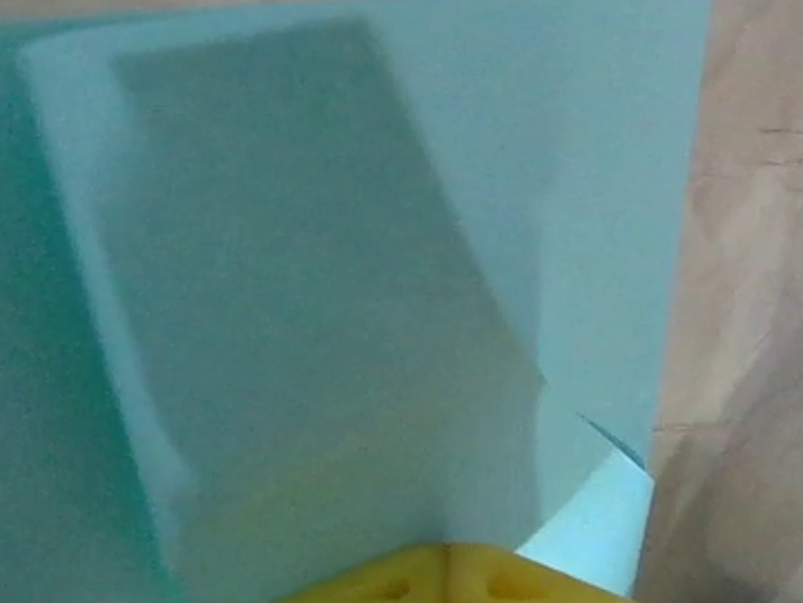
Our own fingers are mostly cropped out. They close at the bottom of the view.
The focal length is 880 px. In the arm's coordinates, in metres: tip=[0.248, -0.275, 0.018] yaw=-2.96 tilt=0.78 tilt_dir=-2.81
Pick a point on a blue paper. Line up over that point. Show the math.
Blue paper: pixel (293, 324)
Going straight down, the gripper lands at: (430, 581)
Gap right in the picture ≈ -0.016 m
Gap up in the picture ≈ 0.035 m
Picture right, in the arm's axes = (cos(yaw), sin(yaw)) = (cos(-2.96), sin(-2.96)) = (-0.984, -0.181)
Picture up, in the arm's axes = (-sin(yaw), cos(yaw)) = (0.181, -0.984)
Move = gap right * picture right + gap up * picture up = -0.016 * (-0.984, -0.181) + 0.035 * (0.181, -0.984) = (0.022, -0.032) m
Goal = tip + move = (0.248, -0.275) + (0.022, -0.032) = (0.270, -0.307) m
Length of the move = sqrt(0.022^2 + (-0.032)^2) = 0.039 m
Lined up before moving (within 0.02 m)? 0.039 >= 0.02, so no
